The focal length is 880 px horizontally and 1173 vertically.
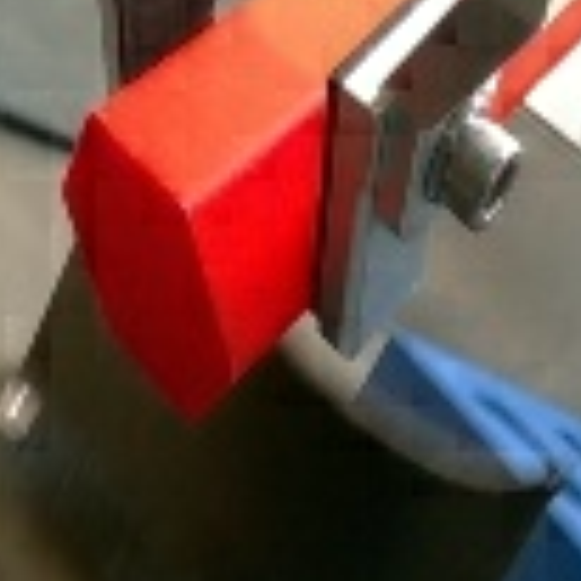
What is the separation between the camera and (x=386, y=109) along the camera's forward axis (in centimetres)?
11.9

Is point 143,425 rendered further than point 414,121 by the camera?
Yes

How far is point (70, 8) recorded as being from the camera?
44.4 centimetres

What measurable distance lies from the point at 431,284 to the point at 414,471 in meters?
0.451

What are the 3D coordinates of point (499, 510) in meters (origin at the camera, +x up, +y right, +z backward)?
(-0.032, 0.040, -0.174)

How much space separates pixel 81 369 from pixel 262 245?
11.2cm

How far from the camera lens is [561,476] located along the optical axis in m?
0.172

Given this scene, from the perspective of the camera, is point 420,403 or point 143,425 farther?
point 420,403

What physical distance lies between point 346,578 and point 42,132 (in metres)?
0.281

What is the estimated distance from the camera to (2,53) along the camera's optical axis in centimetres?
39.3

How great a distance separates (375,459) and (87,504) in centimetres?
6.7

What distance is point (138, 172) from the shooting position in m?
0.117

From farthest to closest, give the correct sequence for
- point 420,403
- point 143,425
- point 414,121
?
point 420,403
point 143,425
point 414,121

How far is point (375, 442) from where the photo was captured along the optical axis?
18.6cm

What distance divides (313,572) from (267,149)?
0.304 ft

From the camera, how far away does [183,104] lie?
0.402 feet

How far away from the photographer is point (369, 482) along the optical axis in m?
0.186

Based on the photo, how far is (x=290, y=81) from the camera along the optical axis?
12.7 cm

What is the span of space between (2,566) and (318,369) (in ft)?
0.241

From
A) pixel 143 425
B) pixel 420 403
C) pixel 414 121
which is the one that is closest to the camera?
pixel 414 121

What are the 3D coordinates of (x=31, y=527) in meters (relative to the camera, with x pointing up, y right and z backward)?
(-0.037, -0.054, -0.179)

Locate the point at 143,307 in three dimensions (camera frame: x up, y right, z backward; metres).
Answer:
(-0.002, -0.022, -0.127)
